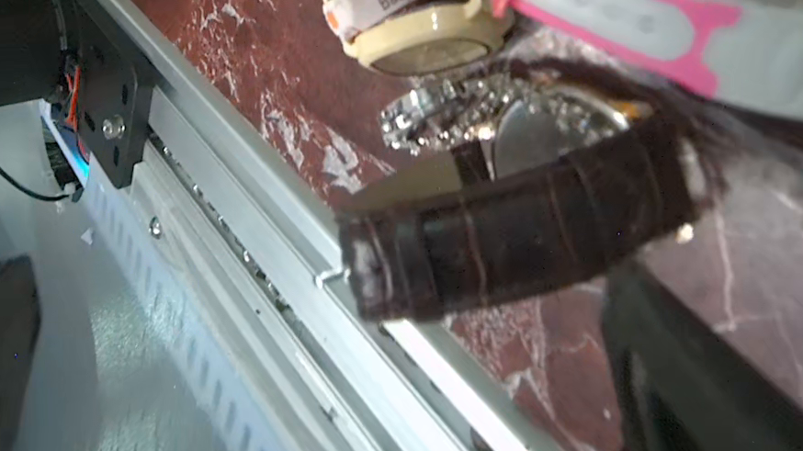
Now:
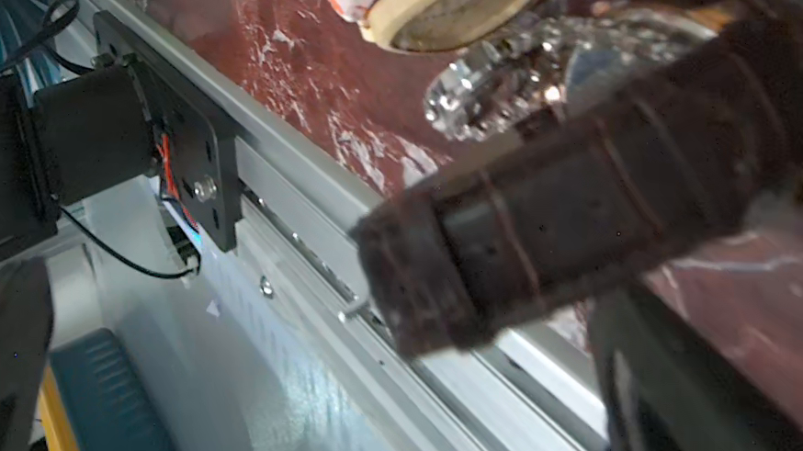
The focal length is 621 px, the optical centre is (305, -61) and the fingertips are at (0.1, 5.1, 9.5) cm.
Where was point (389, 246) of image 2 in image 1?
[377, 236]
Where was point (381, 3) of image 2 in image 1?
[374, 30]
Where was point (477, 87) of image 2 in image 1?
[429, 113]
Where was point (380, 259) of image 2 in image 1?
[369, 245]
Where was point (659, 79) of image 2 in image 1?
[592, 153]
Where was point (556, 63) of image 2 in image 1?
[492, 109]
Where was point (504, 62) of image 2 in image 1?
[455, 99]
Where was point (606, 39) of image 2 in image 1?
[545, 106]
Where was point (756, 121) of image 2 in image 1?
[648, 198]
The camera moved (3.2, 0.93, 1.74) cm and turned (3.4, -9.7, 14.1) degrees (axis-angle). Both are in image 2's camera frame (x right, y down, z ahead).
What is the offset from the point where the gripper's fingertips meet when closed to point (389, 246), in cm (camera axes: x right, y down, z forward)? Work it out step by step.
In image 1: (377, 236)
Lens distortion: small
With the camera's turn undone = (377, 236) rotated by (-3.4, 9.7, -14.1) degrees = (572, 255)
Shift in x = 572 - 389 = 183 px
Pixels from centre = 572 - 305 = 267 px
Depth = (focal length * move right - pixels from centre * move ahead) / shift = (621 * 3.2 - 267 * 1.74) / 183 = (1987.2 - 464.58) / 183 = 1522.62 / 183 = 8.3 cm
Right of the camera ~ 1.1 cm
Down from the camera ~ 3.8 cm
Offset = (right, down, depth) - fingertips = (1.1, 3.8, 8.3) - (0.1, 5.1, 9.5) = (1.0, -1.3, -1.2) cm
Between the fingers? maybe
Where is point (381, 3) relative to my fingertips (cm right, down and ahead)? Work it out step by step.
In image 1: (374, 30)
Lens distortion: small
With the camera's turn undone = (374, 30) rotated by (-3.4, 9.7, -14.1) degrees = (510, 38)
Shift in x = 510 - 381 = 129 px
Pixels from centre = 510 - 305 = 205 px
Depth = (focal length * move right - pixels from centre * move ahead) / shift = (621 * 3.2 - 205 * 1.74) / 129 = (1987.2 - 356.7) / 129 = 1630.5 / 129 = 12.6 cm
Right of the camera = (x - centre x) * depth / focal length = (381 - 305) * 12.6 / 621 = 1.5 cm
Down from the camera = (y - centre y) * depth / focal length = (3 - (-61)) * 12.6 / 621 = 1.3 cm
Offset = (right, down, depth) - fingertips = (1.5, 1.3, 12.6) - (0.1, 5.1, 9.5) = (1.4, -3.8, 3.1) cm
Between the fingers? no
